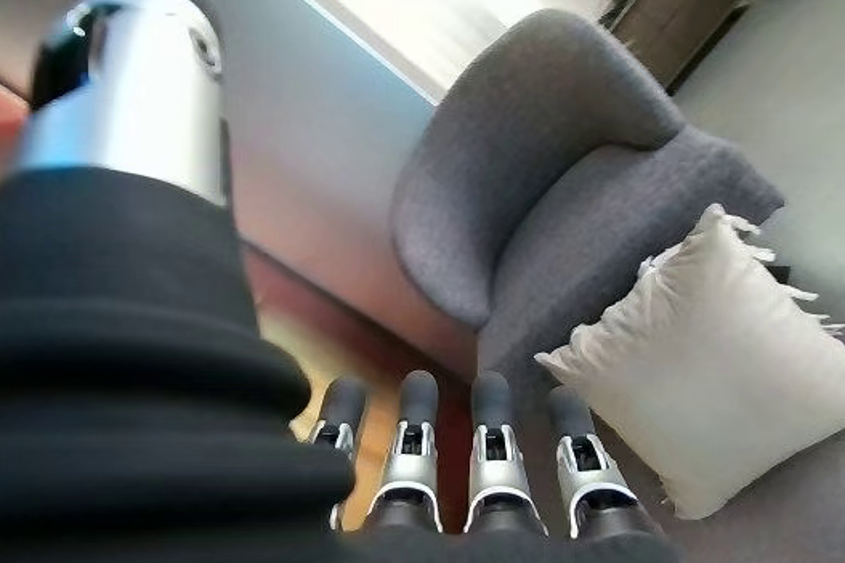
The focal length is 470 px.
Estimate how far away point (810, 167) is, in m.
1.096
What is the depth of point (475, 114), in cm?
128.4
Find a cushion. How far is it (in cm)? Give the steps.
Pixel: (706, 368)
Edge pixels: (642, 266), (800, 449)
Size in the image = √((800 − 642)² + (449 − 266)²) = 242 px
Actual size ≈ 37.5 cm
Distance from the camera = focal length × actual size ÷ size in the image = 470 × 37.5 ÷ 242 = 72.8 cm
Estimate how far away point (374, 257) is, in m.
1.693
